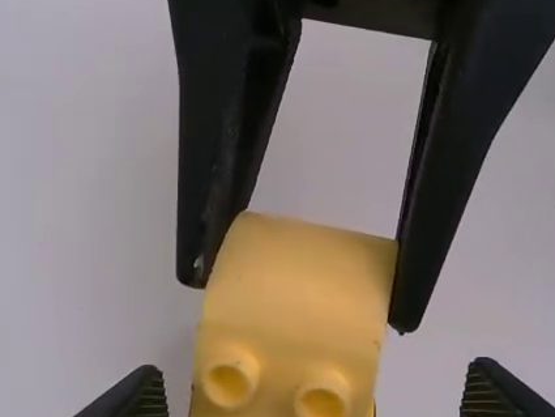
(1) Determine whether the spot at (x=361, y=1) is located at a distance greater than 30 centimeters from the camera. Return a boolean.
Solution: False
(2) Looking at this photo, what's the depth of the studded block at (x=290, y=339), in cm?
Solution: 8 centimeters.
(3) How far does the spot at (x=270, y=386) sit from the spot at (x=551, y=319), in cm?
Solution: 24 centimeters.
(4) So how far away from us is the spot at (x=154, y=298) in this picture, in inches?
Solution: 9 inches.
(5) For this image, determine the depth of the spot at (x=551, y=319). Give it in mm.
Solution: 269 millimeters.
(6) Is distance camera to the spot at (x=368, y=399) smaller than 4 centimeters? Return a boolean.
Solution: False
